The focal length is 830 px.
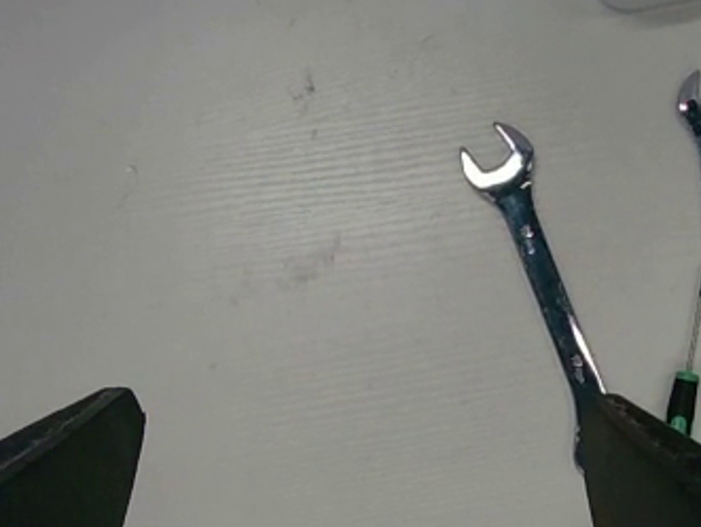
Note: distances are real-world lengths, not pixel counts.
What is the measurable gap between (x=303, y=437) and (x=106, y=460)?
254 mm

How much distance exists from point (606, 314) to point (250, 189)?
0.176 meters

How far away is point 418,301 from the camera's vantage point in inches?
15.01

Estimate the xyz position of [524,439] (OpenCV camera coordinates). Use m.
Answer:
(0.078, 0.079, 0.366)

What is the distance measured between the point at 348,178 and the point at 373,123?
0.094 feet

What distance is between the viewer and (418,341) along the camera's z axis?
14.93 inches

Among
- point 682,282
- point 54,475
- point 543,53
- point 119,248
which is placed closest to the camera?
point 54,475

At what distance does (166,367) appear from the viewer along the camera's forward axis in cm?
40.1

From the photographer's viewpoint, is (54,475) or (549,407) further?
(549,407)

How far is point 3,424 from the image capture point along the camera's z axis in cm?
41.3

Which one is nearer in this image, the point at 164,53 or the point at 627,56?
the point at 627,56

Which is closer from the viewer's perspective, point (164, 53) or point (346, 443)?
point (346, 443)

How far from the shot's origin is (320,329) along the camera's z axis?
1.274 feet

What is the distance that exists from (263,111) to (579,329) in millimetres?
181

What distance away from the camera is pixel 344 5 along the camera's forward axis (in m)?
0.404

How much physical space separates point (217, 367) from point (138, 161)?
0.109m

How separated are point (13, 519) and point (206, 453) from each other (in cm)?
29.7

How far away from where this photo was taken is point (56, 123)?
42.5cm

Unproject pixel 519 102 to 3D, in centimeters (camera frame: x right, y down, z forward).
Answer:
(7.8, -7.4, 38.3)

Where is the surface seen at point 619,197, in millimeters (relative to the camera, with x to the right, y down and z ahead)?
(121, -29, 370)

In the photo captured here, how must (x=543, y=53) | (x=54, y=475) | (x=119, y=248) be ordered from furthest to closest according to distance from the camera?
1. (x=119, y=248)
2. (x=543, y=53)
3. (x=54, y=475)

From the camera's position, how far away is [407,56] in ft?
1.297

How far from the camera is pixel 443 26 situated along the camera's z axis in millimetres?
394
